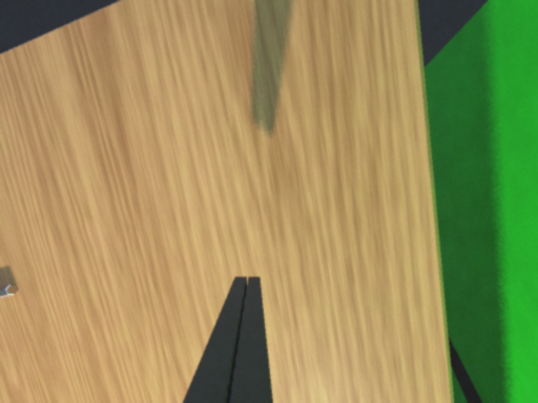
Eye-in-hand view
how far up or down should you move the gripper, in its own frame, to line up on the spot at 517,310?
Target offset 5.0 in down.
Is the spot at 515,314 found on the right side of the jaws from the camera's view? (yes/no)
yes
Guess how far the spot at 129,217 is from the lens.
The camera is 7.1 in from the spot at 129,217.
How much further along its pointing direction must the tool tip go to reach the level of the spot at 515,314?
Around 4.9 in to go.
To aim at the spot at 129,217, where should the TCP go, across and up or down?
Correction is 3.2 in left and 0.3 in up.
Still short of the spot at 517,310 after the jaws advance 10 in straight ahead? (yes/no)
no
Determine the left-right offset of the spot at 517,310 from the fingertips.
10.6 in right, approximately.
